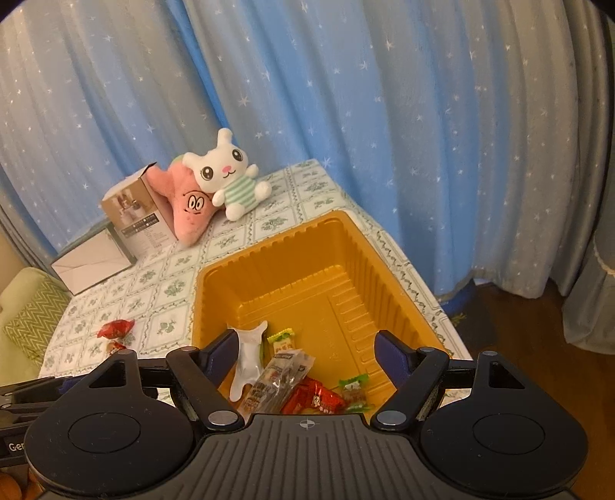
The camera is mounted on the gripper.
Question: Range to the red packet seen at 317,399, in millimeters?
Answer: 242 mm

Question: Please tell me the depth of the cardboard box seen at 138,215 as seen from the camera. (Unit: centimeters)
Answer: 59.1 cm

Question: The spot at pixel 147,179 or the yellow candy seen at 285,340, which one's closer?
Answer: the yellow candy seen at 285,340

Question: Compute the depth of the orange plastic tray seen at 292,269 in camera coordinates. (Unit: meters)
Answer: 0.395 m

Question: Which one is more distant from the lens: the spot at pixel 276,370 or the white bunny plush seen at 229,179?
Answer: the white bunny plush seen at 229,179

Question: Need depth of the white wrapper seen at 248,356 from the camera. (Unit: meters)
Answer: 0.299 m

